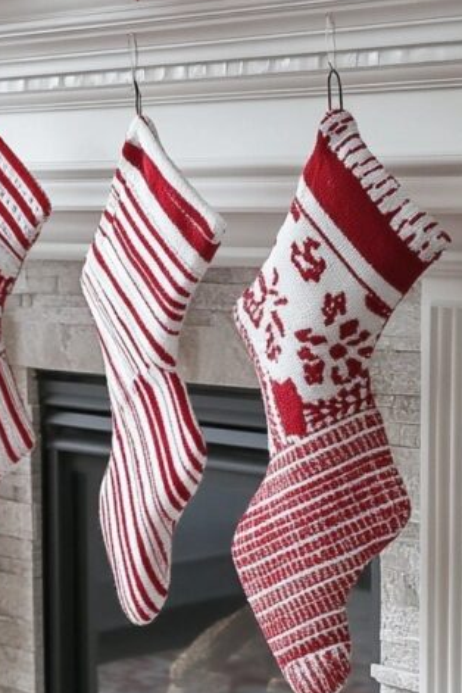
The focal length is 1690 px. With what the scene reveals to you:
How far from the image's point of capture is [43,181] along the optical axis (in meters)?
2.82

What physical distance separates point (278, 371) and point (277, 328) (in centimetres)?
6

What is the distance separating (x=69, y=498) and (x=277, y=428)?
1010 mm

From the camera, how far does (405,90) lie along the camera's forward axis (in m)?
2.27

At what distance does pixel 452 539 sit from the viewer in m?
2.33

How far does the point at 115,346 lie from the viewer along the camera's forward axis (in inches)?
99.5

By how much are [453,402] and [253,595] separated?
38cm

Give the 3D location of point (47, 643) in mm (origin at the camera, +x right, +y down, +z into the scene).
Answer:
(-352, 571, 3221)

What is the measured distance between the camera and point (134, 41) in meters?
2.55

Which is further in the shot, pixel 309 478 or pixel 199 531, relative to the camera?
pixel 199 531

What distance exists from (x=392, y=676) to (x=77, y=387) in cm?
88

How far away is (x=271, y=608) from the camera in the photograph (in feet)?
7.37

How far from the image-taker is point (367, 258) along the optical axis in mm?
2172

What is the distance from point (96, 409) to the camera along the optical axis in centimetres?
307

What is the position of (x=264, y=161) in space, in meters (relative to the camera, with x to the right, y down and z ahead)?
(0.05, -0.26, 2.45)

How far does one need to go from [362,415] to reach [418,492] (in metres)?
0.29

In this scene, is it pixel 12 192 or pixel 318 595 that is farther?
pixel 12 192

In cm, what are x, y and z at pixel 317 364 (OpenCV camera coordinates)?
(11, 2, 220)

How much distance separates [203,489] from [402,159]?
897 millimetres

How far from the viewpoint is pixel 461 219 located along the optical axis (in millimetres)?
2252

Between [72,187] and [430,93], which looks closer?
[430,93]
